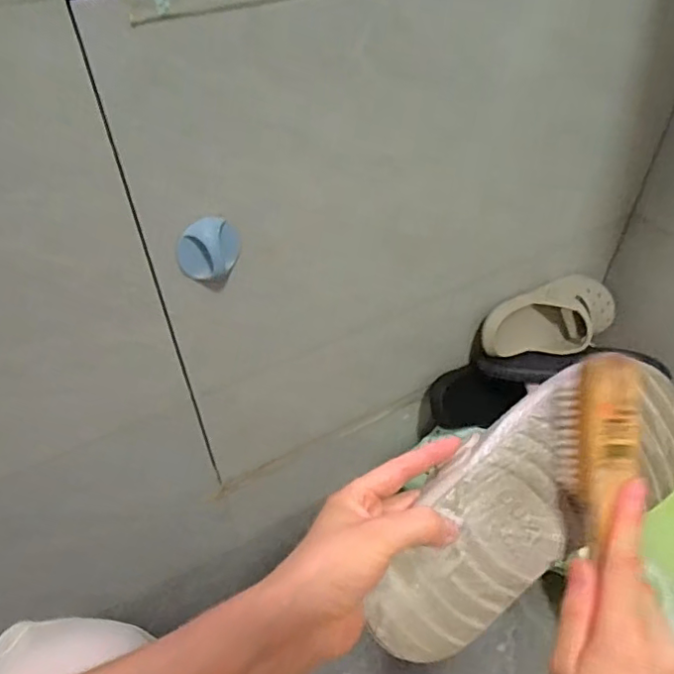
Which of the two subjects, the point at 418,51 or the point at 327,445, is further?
the point at 327,445

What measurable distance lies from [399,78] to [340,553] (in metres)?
0.432

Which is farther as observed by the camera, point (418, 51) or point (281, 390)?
point (281, 390)

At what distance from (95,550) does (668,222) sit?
36.36 inches

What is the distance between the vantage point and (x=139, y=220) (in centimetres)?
48.7

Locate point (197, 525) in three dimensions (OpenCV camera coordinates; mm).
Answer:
(-200, 272, 789)

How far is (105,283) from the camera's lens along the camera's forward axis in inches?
19.63

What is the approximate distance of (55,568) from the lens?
698 millimetres

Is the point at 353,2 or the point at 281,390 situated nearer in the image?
the point at 353,2

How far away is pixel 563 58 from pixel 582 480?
0.513 meters

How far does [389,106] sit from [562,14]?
0.705ft

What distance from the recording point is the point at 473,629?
33.3 cm

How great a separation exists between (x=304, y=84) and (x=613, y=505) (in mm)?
402

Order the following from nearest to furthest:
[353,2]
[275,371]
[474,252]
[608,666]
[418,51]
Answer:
[608,666]
[353,2]
[418,51]
[275,371]
[474,252]

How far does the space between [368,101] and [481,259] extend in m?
0.319

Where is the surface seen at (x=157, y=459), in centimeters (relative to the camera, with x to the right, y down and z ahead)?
(-22.0, 15.1, 67.8)

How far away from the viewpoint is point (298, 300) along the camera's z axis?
2.120 feet

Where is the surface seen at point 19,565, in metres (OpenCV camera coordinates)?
(-0.392, 0.282, 0.667)

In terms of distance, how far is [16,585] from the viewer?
26.78 inches

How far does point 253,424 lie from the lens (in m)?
0.727

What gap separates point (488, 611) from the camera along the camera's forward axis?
0.335 meters

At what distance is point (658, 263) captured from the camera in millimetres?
882

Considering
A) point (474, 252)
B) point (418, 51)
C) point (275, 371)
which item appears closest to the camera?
point (418, 51)
